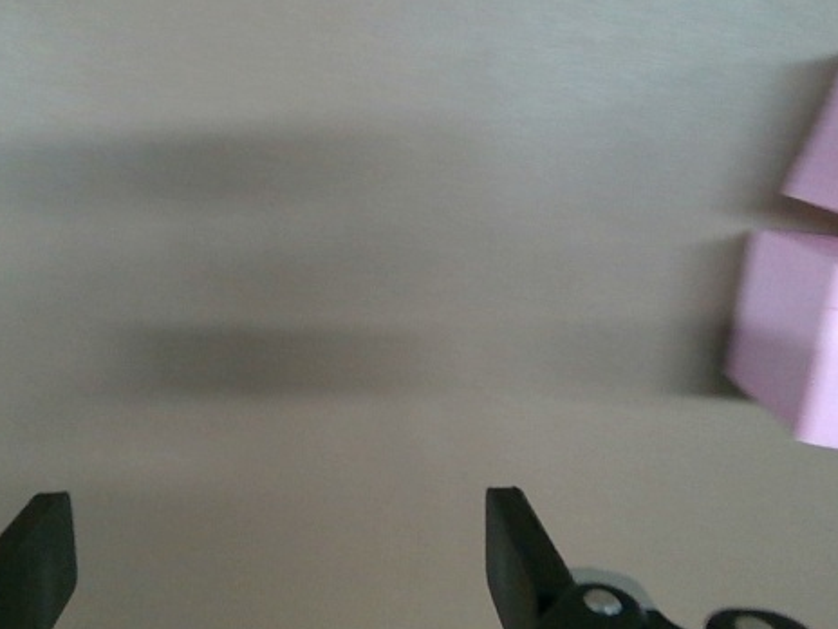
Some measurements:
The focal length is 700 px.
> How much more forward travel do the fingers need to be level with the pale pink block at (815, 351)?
7.2 cm
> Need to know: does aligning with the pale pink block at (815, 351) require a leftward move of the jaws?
no
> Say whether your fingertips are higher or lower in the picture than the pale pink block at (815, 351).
lower
